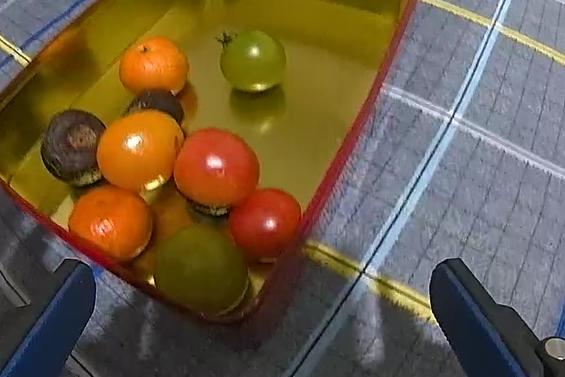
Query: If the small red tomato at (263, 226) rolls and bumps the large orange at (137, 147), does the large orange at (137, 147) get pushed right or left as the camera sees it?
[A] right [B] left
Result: B
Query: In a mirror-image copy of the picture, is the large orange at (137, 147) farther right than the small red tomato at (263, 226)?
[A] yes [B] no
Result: A
